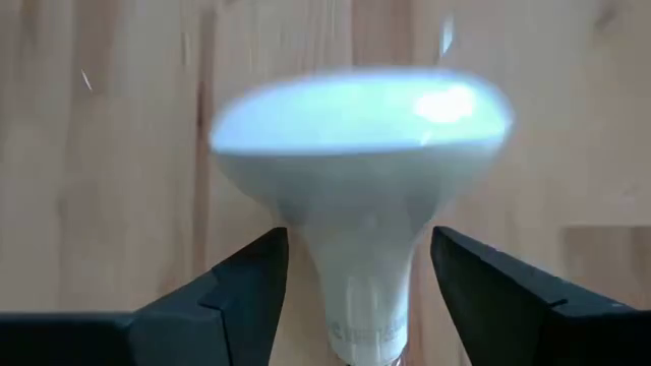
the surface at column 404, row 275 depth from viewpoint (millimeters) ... 123
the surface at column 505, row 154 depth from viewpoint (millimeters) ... 143
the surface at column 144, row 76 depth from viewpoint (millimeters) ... 188
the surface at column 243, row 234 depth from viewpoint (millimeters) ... 164
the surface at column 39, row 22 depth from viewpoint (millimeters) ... 210
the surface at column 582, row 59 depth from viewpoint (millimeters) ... 140
